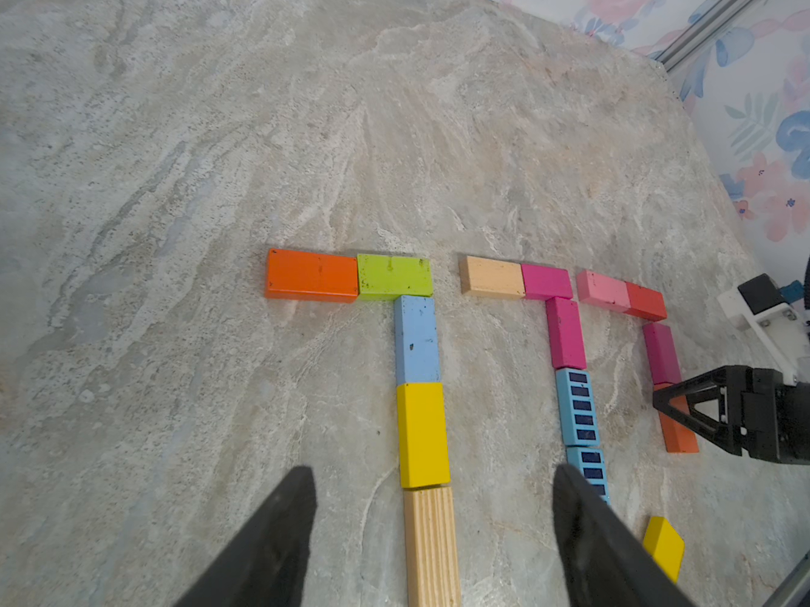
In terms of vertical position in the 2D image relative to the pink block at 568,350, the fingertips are further down.
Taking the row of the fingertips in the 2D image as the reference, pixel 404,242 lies above it.
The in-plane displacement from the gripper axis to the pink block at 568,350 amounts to 11.9 centimetres to the right and 15.4 centimetres down.
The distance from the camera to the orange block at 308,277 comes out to 28.0 centimetres.
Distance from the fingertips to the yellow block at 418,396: 19.4 centimetres.
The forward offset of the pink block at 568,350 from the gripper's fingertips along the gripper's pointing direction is 22.7 centimetres.
